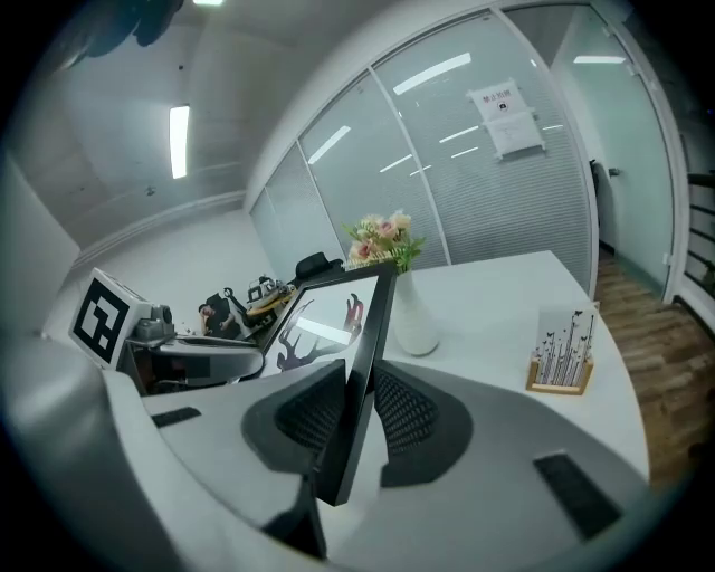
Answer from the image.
From the viewpoint of this photo, point (419, 410) is 7 centimetres away.
Point (310, 317) lies at roughly 17 centimetres from the camera.
Point (241, 181) lies at roughly 293 centimetres from the camera.
In this photo, of point (320, 196) and point (276, 255), the one closer to the camera is point (320, 196).
